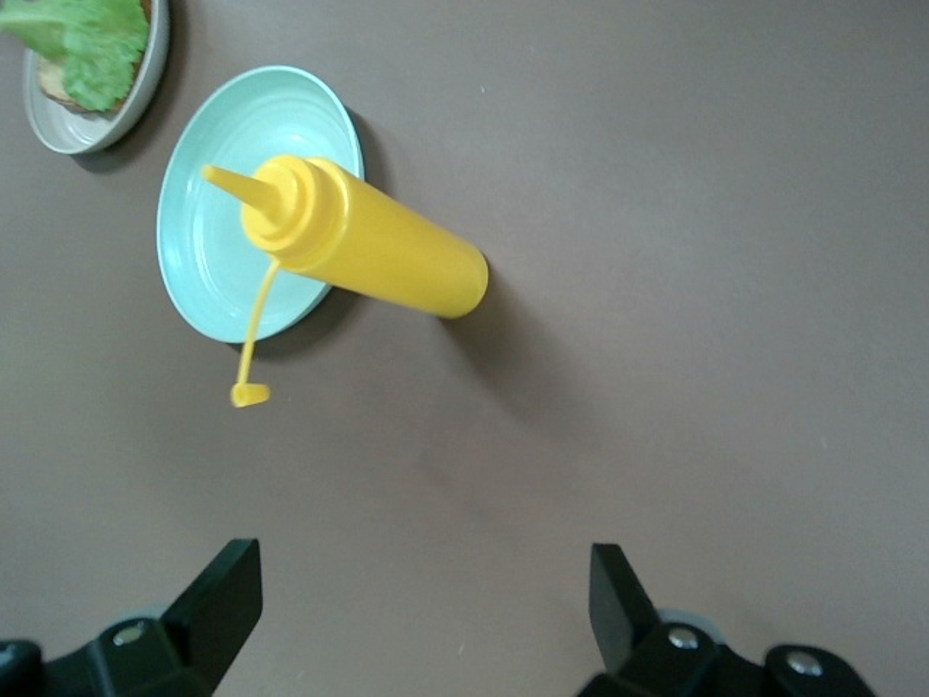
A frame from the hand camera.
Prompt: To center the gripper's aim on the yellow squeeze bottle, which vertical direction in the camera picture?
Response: Up

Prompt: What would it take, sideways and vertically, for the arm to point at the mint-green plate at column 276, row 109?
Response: 12.8 centimeters left / 20.8 centimeters up

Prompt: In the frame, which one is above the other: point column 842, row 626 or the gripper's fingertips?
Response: The gripper's fingertips

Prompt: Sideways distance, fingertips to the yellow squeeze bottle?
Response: 4.2 centimeters left

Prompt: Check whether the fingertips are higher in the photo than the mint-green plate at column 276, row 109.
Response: No

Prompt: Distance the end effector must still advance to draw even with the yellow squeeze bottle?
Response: 6.0 centimeters

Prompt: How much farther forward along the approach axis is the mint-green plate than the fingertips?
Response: 27.7 centimeters

